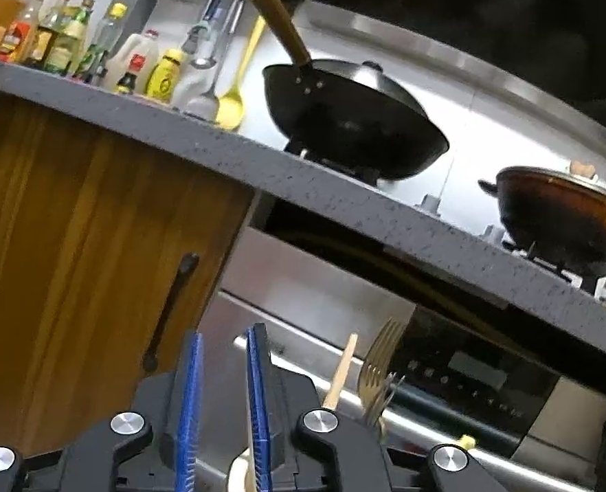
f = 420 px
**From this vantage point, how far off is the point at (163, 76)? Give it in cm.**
98.7 cm

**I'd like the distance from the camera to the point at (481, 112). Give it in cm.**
92.7 cm

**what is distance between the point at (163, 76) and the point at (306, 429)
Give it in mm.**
1082 mm

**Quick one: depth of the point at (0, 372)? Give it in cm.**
51.5 cm

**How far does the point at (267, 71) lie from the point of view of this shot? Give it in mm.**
670 mm

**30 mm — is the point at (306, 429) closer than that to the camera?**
no

